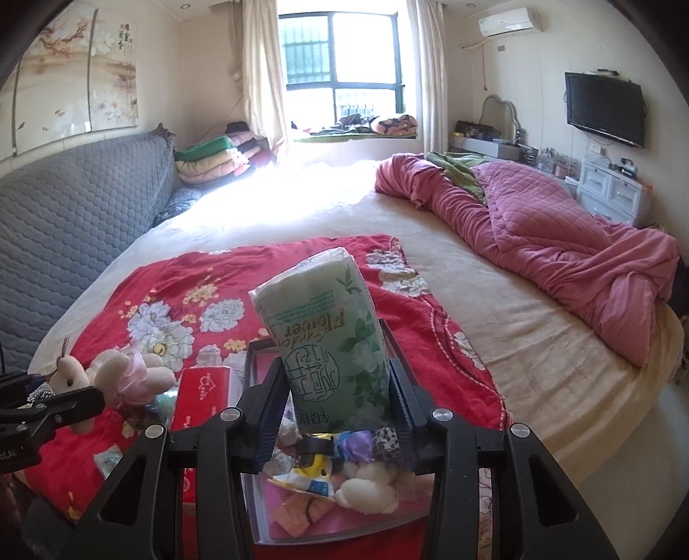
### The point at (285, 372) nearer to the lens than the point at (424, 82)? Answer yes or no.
yes

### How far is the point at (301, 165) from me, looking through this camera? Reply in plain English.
It's roughly 264.2 cm from the lens.

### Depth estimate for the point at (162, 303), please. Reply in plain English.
Depth: 57.3 cm.

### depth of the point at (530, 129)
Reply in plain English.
Depth: 174.2 cm.

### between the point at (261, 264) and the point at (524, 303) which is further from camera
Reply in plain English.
I think the point at (261, 264).

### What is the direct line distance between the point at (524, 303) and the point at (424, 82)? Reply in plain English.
approx 290.8 cm

